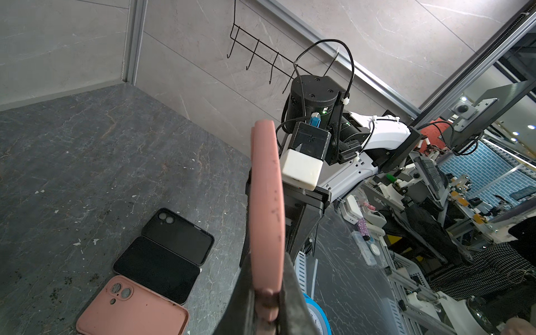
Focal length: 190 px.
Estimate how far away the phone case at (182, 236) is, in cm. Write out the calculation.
True size ~ 14.9 cm
Opposite edges: (150, 219), (209, 251)
Size in pixels = sqrt((209 - 150)**2 + (251 - 219)**2) = 67 px
Depth = focal length * true size / size in pixels = 190 * 14.9 / 67 = 42.3 cm
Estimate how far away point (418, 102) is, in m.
0.636
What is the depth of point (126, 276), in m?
0.332
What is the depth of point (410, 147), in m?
0.427
